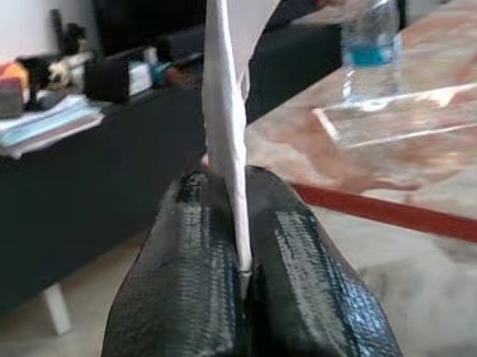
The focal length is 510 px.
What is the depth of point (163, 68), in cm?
128.7
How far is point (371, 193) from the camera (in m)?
0.365
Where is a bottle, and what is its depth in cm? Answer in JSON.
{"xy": [371, 39], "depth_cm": 47.8}
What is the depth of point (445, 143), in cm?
41.4
